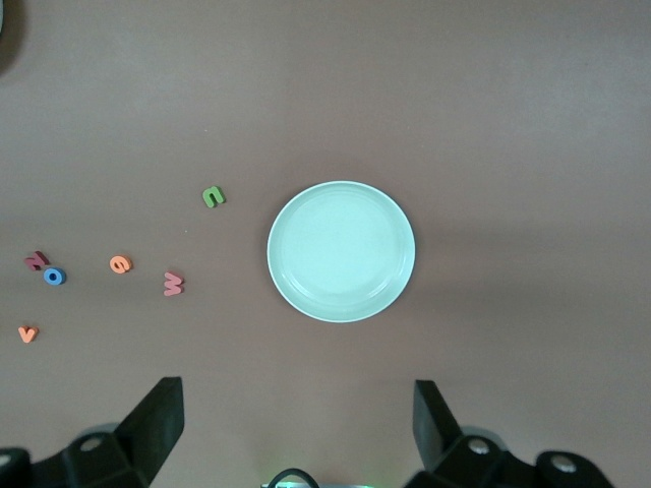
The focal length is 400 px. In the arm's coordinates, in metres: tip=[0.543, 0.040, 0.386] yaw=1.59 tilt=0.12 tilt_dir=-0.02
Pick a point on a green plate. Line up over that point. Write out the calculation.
Green plate: pixel (342, 252)
Where the gripper would land: (318, 222)
Offset right in the picture ≈ 0.032 m
Offset up in the picture ≈ -0.043 m
Picture right, in the arm's axes = (cos(yaw), sin(yaw)) = (cos(1.59), sin(1.59)) = (-0.019, 1.000)
Picture up, in the arm's axes = (-sin(yaw), cos(yaw)) = (-1.000, -0.019)
Move = offset right × picture right + offset up × picture up = 0.032 × (-0.019, 1.000) + (-0.043) × (-1.000, -0.019) = (0.042, 0.033) m
Target = tip + move = (0.543, 0.040) + (0.042, 0.033) = (0.585, 0.073) m
Length of the move = √(0.042² + 0.033²) = 0.053 m
Lined up before moving (within 0.02 m)? 0.053 ≥ 0.02, so no
